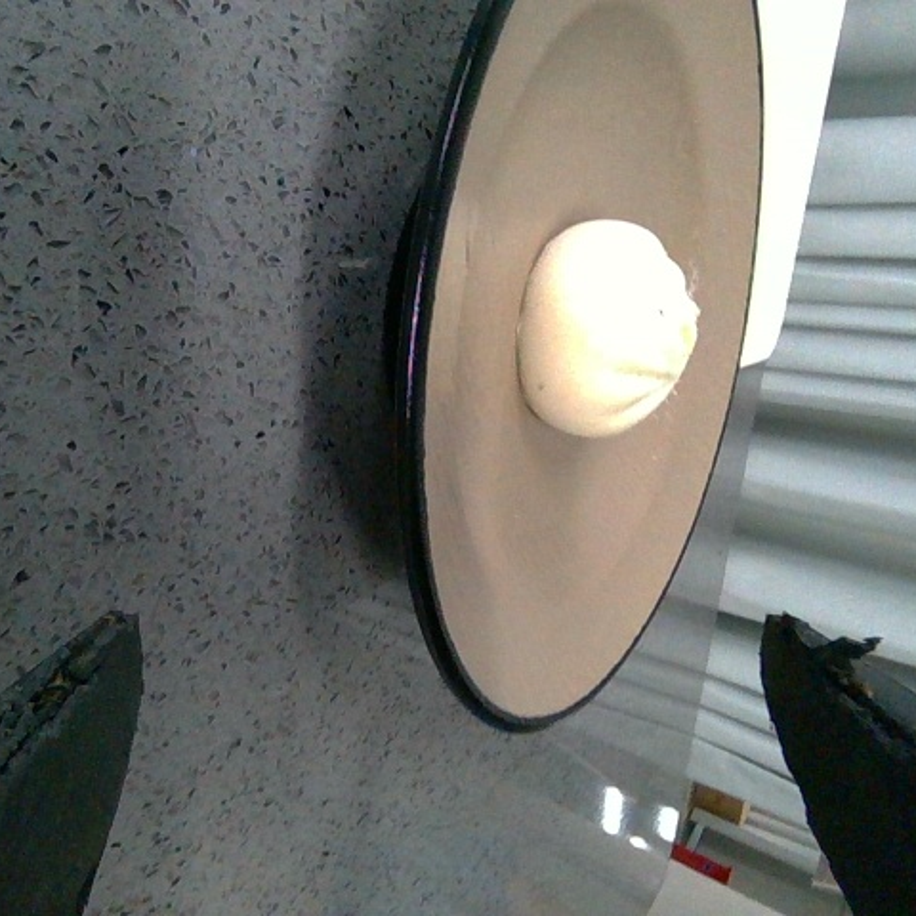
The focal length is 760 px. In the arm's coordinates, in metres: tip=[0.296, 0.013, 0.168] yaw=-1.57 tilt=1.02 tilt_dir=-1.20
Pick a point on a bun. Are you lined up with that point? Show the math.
Bun: pixel (605, 327)
Where the gripper would land if lowered straight down: (98, 541)
Offset right in the picture ≈ 0.106 m
Offset up in the picture ≈ 0.038 m
Picture right, in the arm's axes = (cos(yaw), sin(yaw)) = (cos(-1.57), sin(-1.57)) = (0.001, -1.000)
Picture up, in the arm's axes = (-sin(yaw), cos(yaw)) = (1.000, 0.001)
Move = offset right · picture right + offset up · picture up = 0.106 · (0.001, -1.000) + 0.038 · (1.000, 0.001) = (0.038, -0.106) m
Goal = tip + move = (0.296, 0.013) + (0.038, -0.106) = (0.334, -0.093) m
Distance to move = √(0.038² + (-0.106)²) = 0.113 m
Lined up (within 0.02 m)? 0.113 ≥ 0.02, so no
